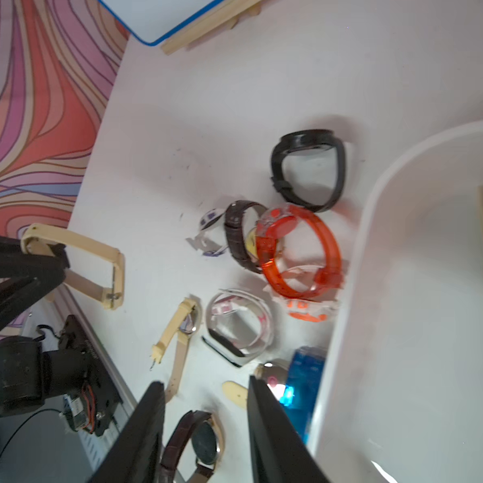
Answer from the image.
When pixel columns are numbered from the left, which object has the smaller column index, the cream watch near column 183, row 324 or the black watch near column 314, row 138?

The cream watch.

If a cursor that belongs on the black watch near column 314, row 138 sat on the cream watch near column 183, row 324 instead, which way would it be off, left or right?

Left.

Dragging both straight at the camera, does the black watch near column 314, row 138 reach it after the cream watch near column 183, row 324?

No.

